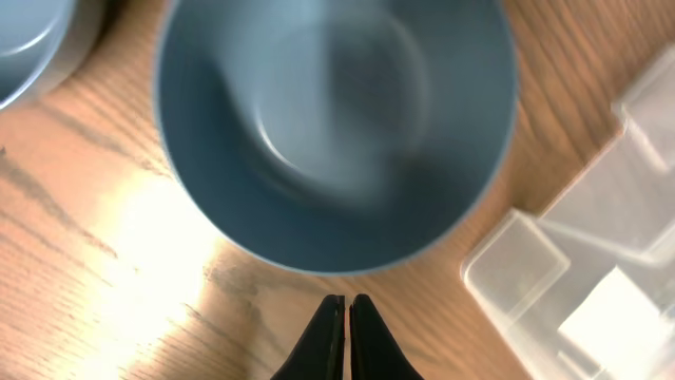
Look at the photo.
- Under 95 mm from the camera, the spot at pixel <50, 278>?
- no
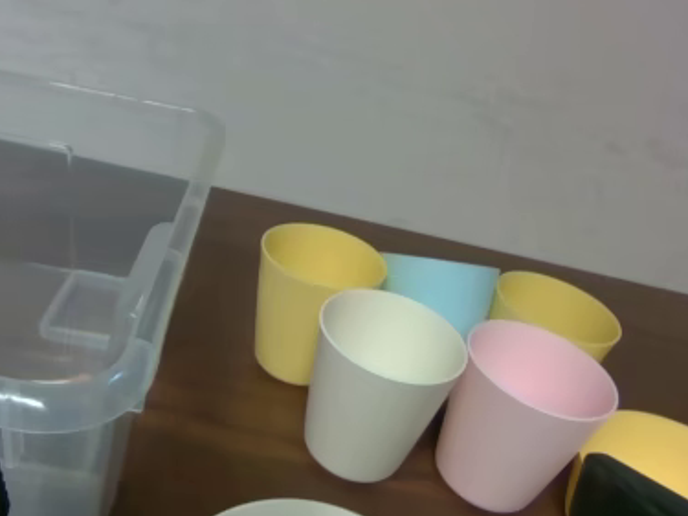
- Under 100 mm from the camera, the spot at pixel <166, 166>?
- no
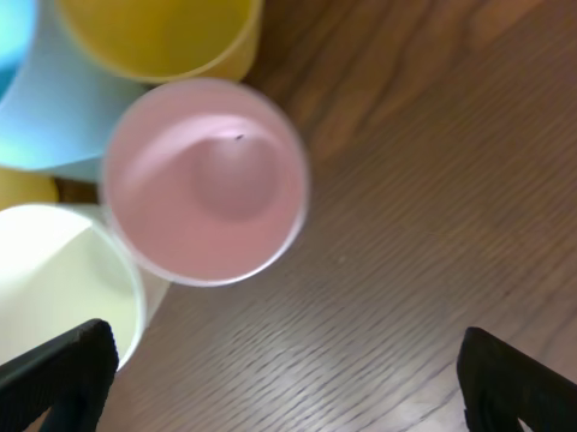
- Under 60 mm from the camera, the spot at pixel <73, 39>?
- no
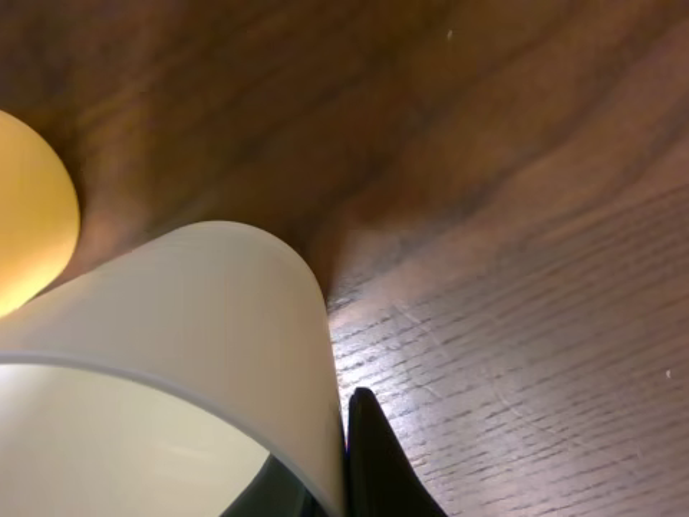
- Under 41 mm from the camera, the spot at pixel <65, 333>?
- no
